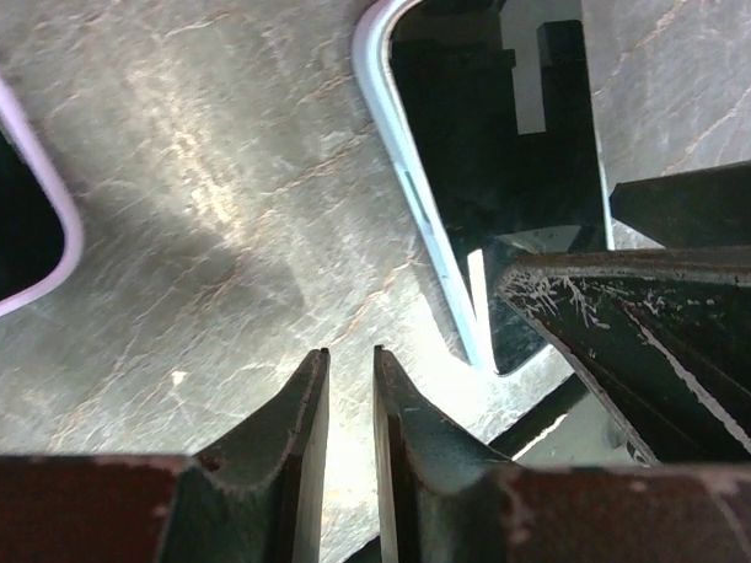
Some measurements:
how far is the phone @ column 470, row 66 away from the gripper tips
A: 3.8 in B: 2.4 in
A
